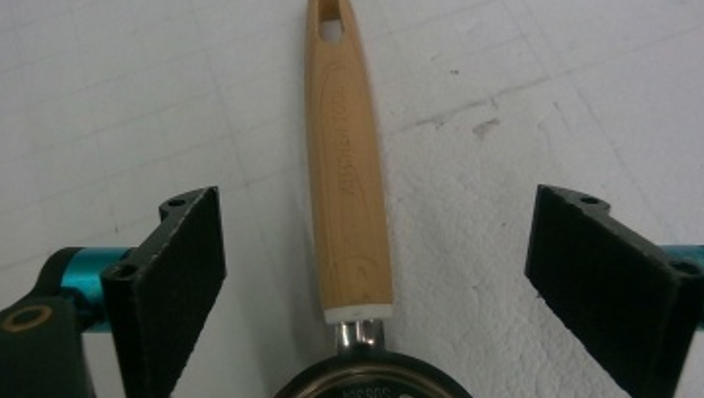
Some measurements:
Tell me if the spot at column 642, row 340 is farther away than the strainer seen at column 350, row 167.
No.

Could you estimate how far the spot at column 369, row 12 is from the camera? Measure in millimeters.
About 168 mm.

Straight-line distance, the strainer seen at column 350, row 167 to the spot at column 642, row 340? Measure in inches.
Around 3.2 in, point to point.

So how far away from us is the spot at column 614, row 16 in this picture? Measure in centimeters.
It's about 17.1 cm away.

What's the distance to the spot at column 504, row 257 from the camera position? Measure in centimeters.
Close to 14.1 cm.

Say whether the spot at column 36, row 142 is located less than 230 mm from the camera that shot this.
Yes.

